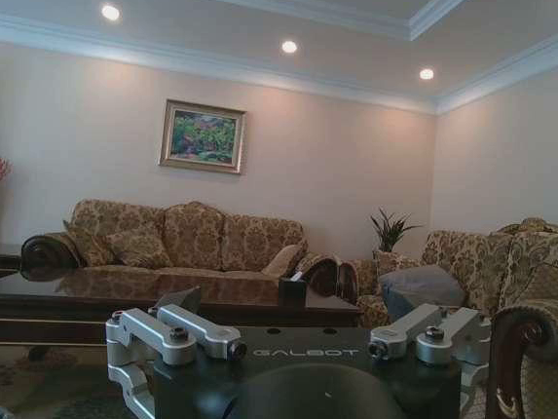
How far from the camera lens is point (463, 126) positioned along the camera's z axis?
388.4 centimetres

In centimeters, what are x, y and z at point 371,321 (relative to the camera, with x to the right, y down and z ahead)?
(55.6, 67.3, 230.1)

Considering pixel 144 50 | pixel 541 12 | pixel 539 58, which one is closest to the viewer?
pixel 541 12

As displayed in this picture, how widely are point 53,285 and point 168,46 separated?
264.5 cm

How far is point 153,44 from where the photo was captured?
3.533 metres

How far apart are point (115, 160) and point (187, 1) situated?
151.8cm

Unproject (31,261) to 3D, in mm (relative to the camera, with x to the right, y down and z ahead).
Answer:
(-1643, 347, 2484)

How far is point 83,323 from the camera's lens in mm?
1504

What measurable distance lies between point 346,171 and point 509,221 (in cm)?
156.0

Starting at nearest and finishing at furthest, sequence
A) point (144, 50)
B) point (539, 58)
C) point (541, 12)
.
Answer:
point (541, 12) < point (539, 58) < point (144, 50)

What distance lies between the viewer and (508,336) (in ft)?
4.690

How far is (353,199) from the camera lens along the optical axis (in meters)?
3.998

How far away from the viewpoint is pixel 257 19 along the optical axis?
2.991m

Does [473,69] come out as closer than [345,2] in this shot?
No

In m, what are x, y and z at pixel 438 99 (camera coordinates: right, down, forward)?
(1.798, -1.236, 4.284)

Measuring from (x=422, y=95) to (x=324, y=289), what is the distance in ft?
8.672

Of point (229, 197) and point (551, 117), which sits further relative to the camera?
point (229, 197)

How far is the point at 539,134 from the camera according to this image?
9.830ft

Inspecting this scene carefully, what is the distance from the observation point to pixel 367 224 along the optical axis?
402.1cm

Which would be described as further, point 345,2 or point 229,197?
point 229,197

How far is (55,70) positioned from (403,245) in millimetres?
3795

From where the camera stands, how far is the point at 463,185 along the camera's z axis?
3.770m

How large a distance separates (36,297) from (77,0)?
254.0 cm
